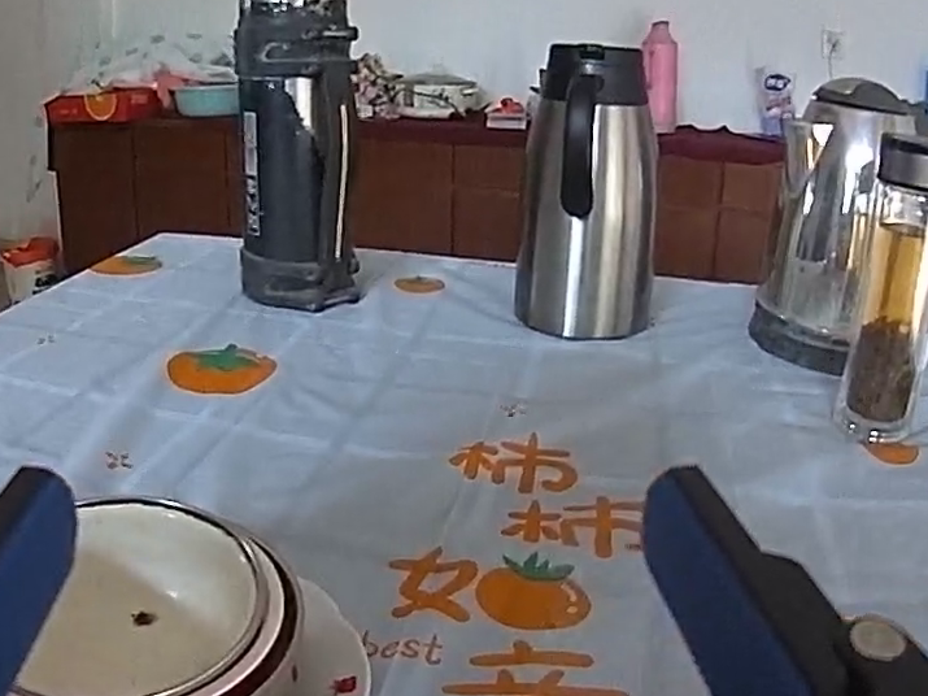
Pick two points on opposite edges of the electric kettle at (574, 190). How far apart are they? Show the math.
True span ≈ 12.1 cm
Opposite edges: (523, 187), (656, 196)
Span in the image = √((656 − 523)² + (196 − 187)²) = 133 px
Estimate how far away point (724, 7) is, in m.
2.35
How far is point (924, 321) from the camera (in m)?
0.45
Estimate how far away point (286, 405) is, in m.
0.57
